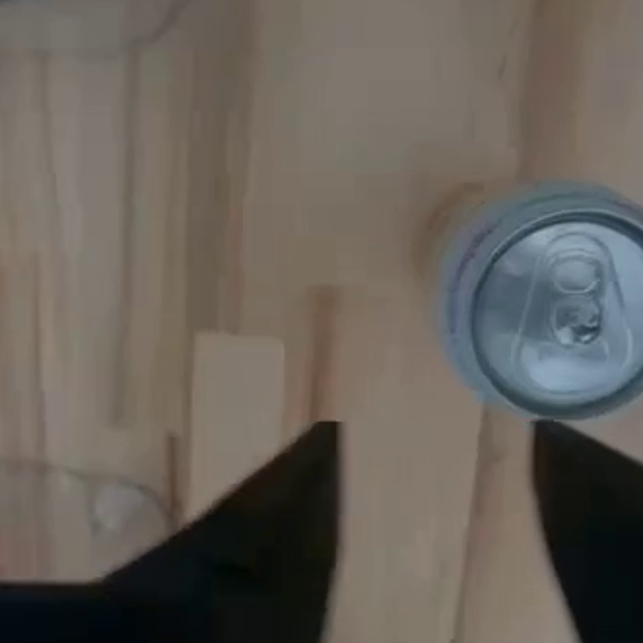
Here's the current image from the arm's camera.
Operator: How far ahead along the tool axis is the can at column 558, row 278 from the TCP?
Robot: 5.2 cm in the pointing direction.
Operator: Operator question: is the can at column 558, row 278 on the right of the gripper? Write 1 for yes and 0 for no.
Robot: 1
